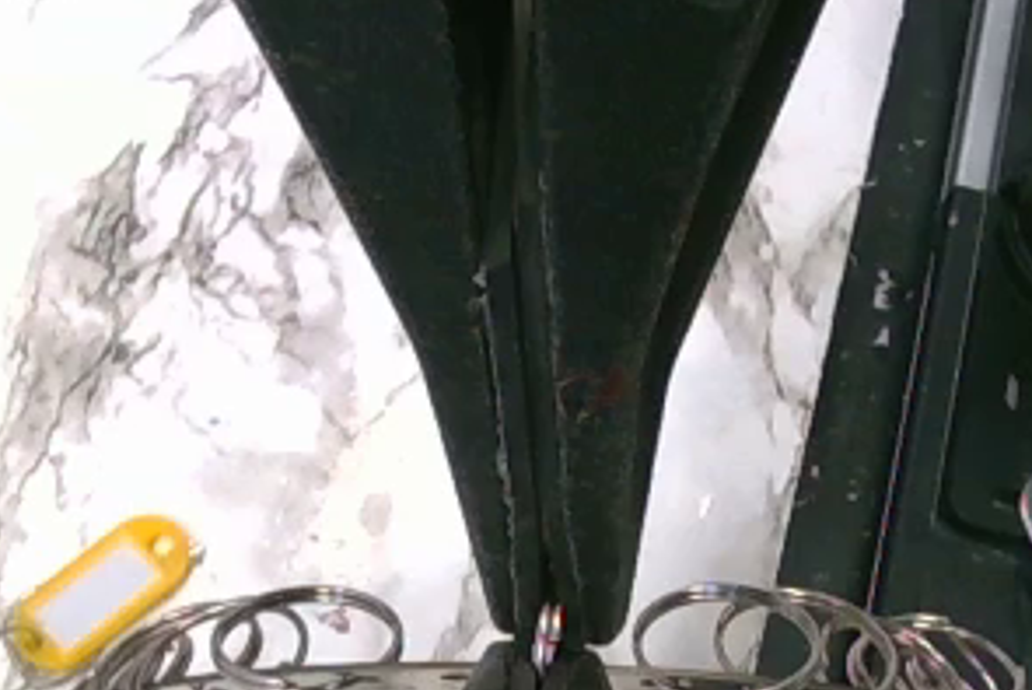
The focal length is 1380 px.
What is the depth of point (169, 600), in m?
0.350
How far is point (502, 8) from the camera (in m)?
0.093
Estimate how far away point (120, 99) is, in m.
0.397
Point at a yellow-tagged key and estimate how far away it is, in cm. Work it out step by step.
Location: (99, 597)
Endpoints: (17, 661), (184, 528)
Apparent span = sqrt((184 - 17)^2 + (661 - 528)^2) = 213 px
Actual span: about 5.2 cm
Distance from the camera = focal length * actual span / apparent span = 1380 * 5.2 / 213 = 33.7 cm
